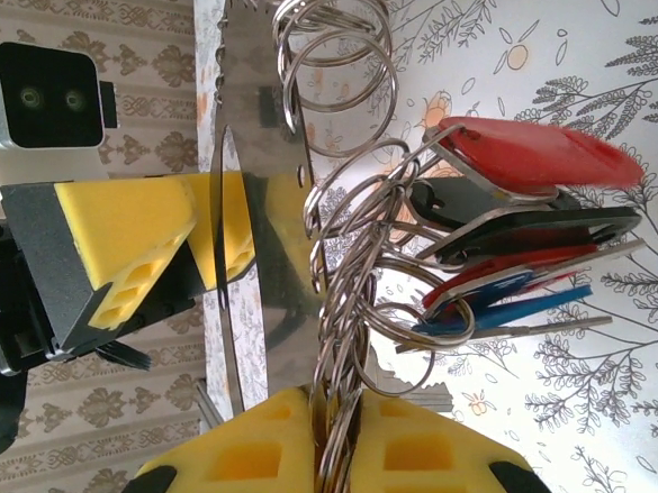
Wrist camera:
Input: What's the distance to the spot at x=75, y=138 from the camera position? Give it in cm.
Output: Estimated at 19.4 centimeters.
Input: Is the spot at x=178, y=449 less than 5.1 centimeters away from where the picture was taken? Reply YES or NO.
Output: NO
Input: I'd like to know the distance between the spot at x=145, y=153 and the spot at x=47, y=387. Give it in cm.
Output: approx 40.4 centimeters
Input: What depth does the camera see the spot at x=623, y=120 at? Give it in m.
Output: I'd estimate 0.136 meters.
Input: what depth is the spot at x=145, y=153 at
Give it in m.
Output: That's 0.722 meters.
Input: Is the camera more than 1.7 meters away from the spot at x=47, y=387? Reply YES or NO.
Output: NO
